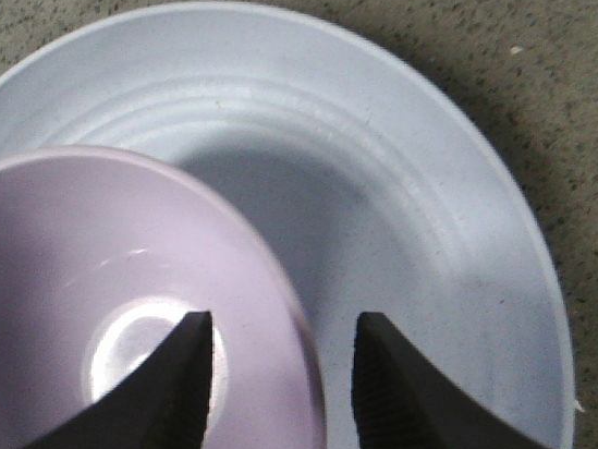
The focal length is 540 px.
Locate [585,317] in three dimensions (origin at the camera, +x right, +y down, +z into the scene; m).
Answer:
(0.084, 0.027, 0.161)

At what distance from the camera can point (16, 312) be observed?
0.161m

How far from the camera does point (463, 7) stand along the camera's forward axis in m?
0.178

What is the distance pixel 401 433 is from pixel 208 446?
0.335 feet

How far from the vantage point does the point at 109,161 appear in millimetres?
124

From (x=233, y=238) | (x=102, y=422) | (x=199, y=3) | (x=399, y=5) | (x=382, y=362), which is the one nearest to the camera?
(x=102, y=422)

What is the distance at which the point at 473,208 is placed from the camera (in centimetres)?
14.6

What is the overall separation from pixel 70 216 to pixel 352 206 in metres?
0.081

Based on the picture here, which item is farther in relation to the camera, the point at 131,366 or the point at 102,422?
the point at 131,366

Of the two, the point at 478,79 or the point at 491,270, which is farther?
the point at 478,79

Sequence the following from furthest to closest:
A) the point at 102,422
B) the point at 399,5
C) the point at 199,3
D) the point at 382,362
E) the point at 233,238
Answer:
the point at 399,5
the point at 199,3
the point at 233,238
the point at 382,362
the point at 102,422

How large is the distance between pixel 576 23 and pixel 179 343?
156 millimetres

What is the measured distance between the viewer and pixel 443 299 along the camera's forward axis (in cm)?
15.5

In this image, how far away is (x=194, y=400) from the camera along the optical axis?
0.097 m

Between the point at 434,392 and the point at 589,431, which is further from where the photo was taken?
the point at 589,431

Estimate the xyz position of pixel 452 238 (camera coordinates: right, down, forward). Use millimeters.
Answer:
(43, 4, 151)

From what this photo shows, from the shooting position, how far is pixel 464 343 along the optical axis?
153mm

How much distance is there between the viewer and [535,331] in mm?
140

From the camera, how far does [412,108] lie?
14.8cm

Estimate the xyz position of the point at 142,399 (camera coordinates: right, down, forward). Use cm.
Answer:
(-2.3, 2.6, 8.0)

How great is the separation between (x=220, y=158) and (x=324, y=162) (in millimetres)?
34

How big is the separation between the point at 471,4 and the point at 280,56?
69 millimetres

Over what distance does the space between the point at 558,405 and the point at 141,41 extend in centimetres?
15.1
